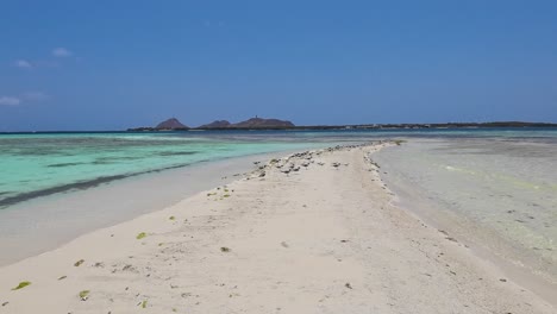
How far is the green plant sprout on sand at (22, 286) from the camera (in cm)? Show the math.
Edge pixels: (11, 289), (30, 282)
Actual span ≈ 19.5 cm
Span in pixels = √((30 - 11)² + (289 - 282)²) = 20 px
Focal length ≈ 460 px
Distance = focal length × actual span / span in pixels = 460 × 19.5 / 20 = 448.5 cm
